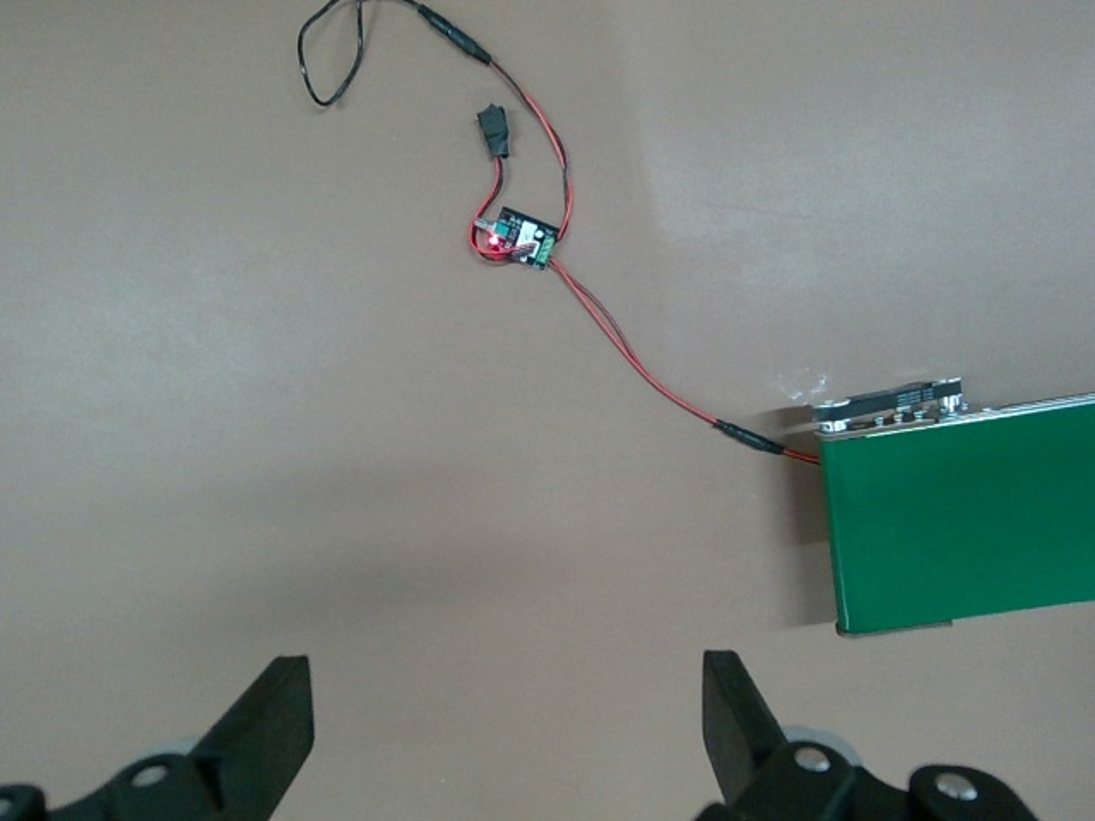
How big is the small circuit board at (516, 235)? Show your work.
True span ≈ 5.1 cm
Edges: (491, 225), (551, 250)
Apparent span = √((551 - 491)² + (250 - 225)²) = 65 px
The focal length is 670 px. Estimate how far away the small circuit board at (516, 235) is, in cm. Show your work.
Distance = focal length × true span / apparent span = 670 × 5.1 / 65 = 52.6 cm
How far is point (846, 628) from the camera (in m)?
0.499
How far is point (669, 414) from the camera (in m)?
0.548
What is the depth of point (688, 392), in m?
0.546
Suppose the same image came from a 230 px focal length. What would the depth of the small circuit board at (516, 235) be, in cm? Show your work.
Distance = focal length × true span / apparent span = 230 × 5.1 / 65 = 18.0 cm
